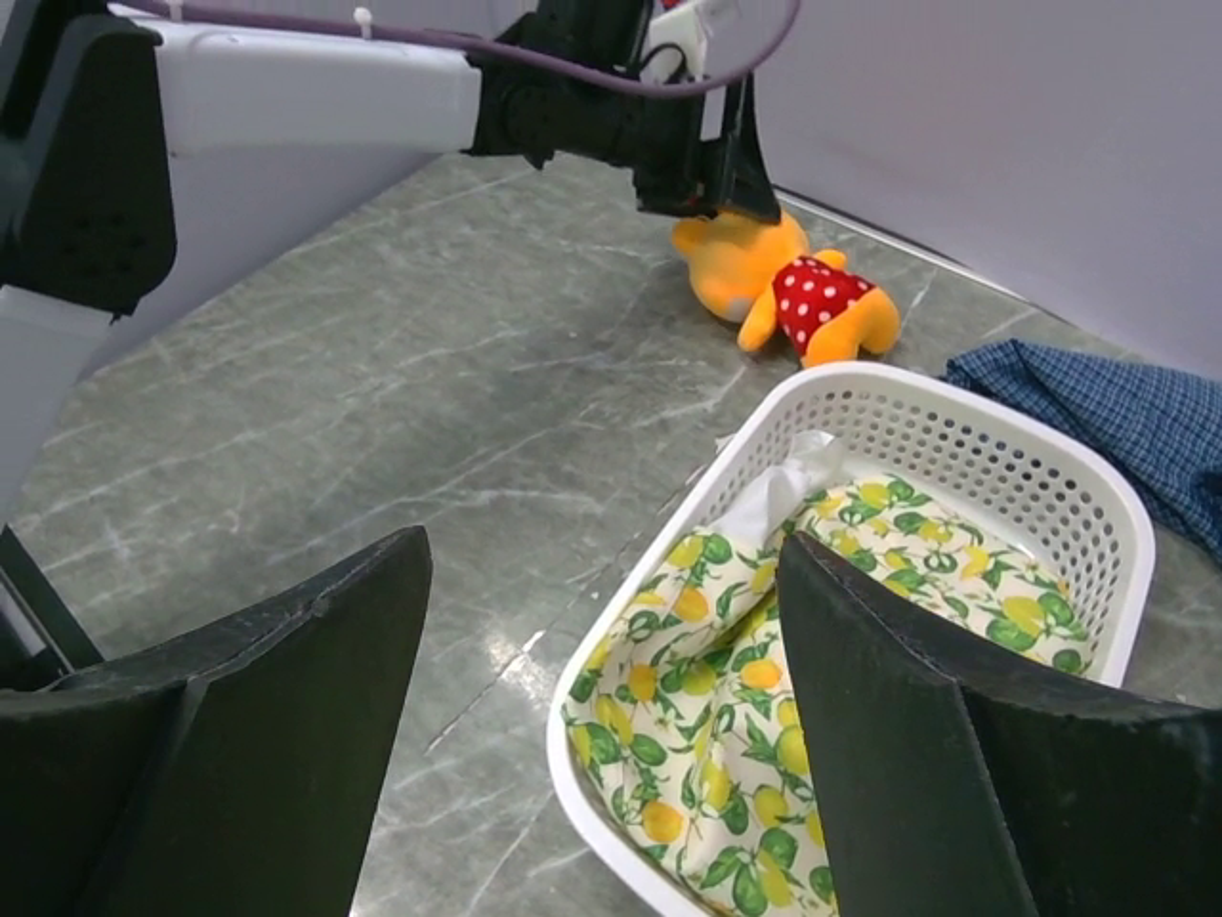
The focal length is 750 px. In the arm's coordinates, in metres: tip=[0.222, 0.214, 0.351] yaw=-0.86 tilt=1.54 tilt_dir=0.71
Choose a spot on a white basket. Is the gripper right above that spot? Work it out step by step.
White basket: at (995, 467)
Spot straight below the gripper: (665, 833)
Offset right in the picture ~ 0.223 m
Offset up in the picture ~ 0.222 m
Picture right, in the arm's axes = (cos(yaw), sin(yaw)) = (cos(-0.86), sin(-0.86)) = (0.652, -0.758)
Picture up, in the arm's axes = (-sin(yaw), cos(yaw)) = (0.758, 0.652)
Move = offset right * picture right + offset up * picture up = 0.223 * (0.652, -0.758) + 0.222 * (0.758, 0.652) = (0.314, -0.024) m
Goal = tip + move = (0.222, 0.214) + (0.314, -0.024) = (0.536, 0.190) m
Distance to move = sqrt(0.314**2 + (-0.024)**2) = 0.315 m
Lined up (within 0.02 m)? 0.315 >= 0.02, so no
